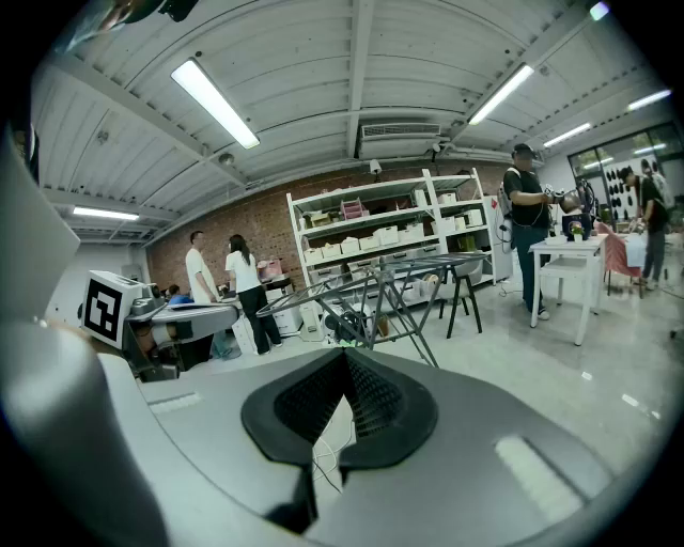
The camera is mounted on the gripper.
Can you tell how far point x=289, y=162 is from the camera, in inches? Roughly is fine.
Around 100 inches
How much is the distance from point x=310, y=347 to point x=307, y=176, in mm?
Around 2722 millimetres
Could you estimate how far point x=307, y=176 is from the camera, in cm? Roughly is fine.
Around 259 centimetres
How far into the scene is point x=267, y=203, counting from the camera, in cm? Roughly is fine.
Around 263 centimetres
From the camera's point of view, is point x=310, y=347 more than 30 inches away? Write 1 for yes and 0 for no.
1
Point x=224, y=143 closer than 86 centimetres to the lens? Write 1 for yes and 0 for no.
0
